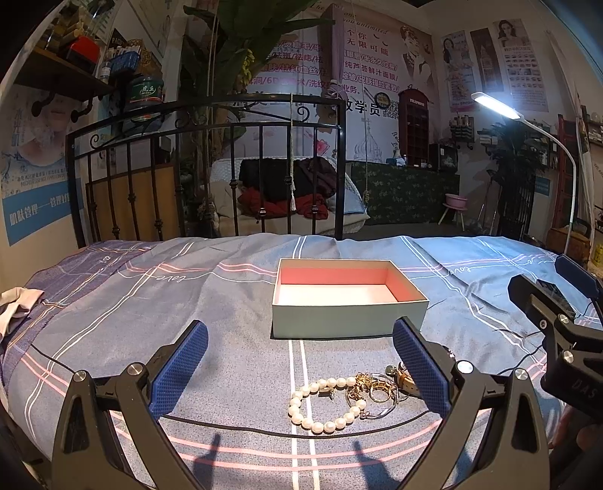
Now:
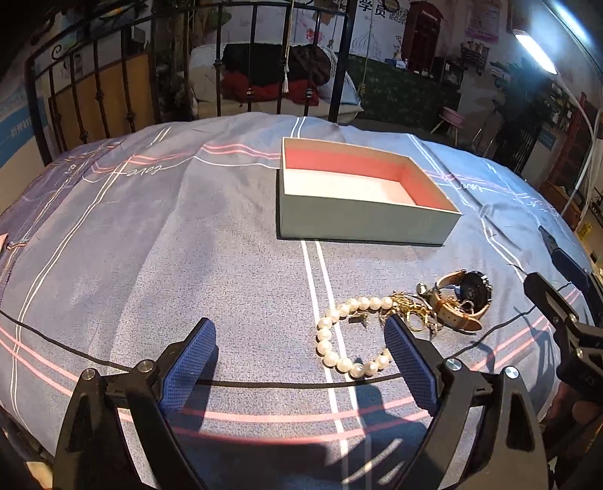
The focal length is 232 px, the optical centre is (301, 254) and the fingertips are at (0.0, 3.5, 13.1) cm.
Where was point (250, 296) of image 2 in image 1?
[244, 375]
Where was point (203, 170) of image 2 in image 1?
[218, 284]
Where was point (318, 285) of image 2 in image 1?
[297, 370]
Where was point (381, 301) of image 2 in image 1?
[346, 380]
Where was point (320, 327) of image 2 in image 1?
[292, 397]
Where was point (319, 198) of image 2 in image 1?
[305, 306]
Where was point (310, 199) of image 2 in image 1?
[297, 308]
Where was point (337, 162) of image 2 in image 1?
[327, 276]
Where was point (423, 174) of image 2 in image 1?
[401, 274]
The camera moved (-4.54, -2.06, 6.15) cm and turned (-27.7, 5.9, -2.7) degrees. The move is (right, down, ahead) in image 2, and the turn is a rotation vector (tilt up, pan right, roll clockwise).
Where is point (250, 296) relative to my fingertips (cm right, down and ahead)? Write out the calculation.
Match in image 1: (244, 375)
Lens distortion: too large to triangulate
Estimated depth ≈ 16.9 cm
Right of the camera = (x − centre x) × depth ÷ focal length = (250 − 301) × 16.9 ÷ 232 = -3.7 cm
Down from the camera = (y − centre y) × depth ÷ focal length = (296 − 254) × 16.9 ÷ 232 = 3.1 cm
From the fingertips = (right, down, depth) − fingertips = (-3.7, 3.1, 16.9) − (0.0, 3.5, 13.1) = (-3.7, -0.4, 3.8) cm
Between the fingers? no
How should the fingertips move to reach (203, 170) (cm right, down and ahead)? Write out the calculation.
Match in image 1: (218, 284)
Lens distortion: too large to triangulate
Estimated depth ≈ 27.5 cm
Right of the camera ≈ -13.0 cm
Down from the camera ≈ -11.2 cm
From the fingertips = (right, down, depth) − fingertips = (-13.0, -11.2, 27.5) − (0.0, 3.5, 13.1) = (-13.0, -14.7, 14.4) cm
Between the fingers? no
